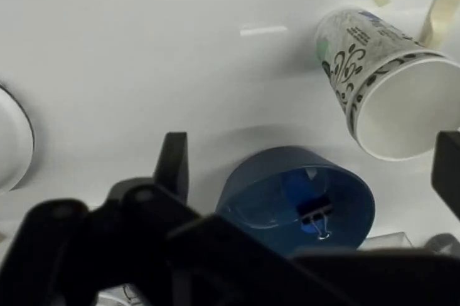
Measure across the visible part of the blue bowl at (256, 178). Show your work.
Physical span ≈ 16.2 cm
Edges: (232, 170), (365, 238)
Apparent span = √((365 - 232)² + (238 - 170)²) = 149 px
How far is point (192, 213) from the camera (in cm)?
10.7
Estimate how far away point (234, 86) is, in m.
0.432
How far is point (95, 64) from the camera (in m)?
0.394
